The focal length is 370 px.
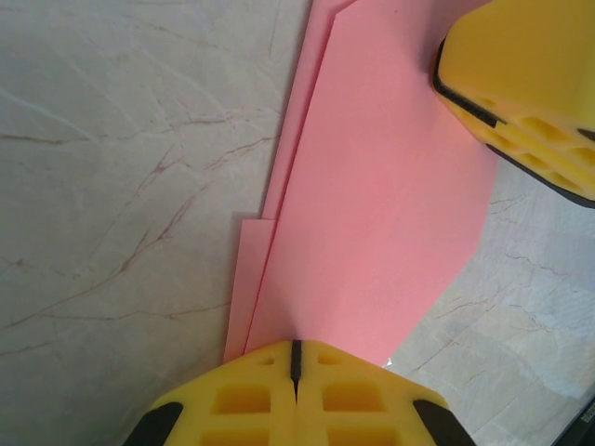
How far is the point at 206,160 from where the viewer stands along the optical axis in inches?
2.72

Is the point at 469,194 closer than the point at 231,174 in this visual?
No

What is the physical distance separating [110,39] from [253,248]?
1.81 inches

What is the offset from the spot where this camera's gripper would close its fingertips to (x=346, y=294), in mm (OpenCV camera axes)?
(14, -16, 8)

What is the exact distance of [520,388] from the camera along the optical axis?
0.713 ft

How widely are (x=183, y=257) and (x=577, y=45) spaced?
0.084m

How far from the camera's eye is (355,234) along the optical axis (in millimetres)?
97

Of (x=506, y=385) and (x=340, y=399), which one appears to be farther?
(x=506, y=385)

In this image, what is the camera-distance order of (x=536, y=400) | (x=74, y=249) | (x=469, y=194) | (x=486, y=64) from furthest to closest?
1. (x=536, y=400)
2. (x=469, y=194)
3. (x=486, y=64)
4. (x=74, y=249)

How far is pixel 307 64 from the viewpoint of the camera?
0.077 meters

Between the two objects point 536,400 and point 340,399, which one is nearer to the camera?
point 340,399

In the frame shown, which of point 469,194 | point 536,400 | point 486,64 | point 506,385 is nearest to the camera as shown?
point 486,64

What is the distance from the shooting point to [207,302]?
0.250 feet

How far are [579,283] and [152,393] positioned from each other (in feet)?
0.914

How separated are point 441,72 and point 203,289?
0.078m

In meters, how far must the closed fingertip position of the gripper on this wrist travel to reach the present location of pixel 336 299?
0.019

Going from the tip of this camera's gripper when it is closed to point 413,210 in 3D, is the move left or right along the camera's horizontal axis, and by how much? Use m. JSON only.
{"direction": "right", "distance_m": 0.036}

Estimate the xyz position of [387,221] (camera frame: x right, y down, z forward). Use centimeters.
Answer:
(2.7, -0.1, 10.4)

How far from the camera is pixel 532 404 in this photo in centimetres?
24.0

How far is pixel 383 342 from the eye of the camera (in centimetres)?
11.8

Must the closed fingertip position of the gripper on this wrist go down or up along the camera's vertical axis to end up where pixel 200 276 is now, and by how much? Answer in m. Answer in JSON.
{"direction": "up", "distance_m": 0.025}

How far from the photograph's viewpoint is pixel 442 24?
0.317 feet

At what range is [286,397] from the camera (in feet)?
0.211

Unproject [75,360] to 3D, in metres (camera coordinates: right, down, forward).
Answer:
(-0.038, 0.024, 0.063)

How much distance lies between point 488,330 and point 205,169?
15.8 cm

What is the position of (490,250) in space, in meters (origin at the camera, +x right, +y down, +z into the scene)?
(0.082, 0.011, 0.150)
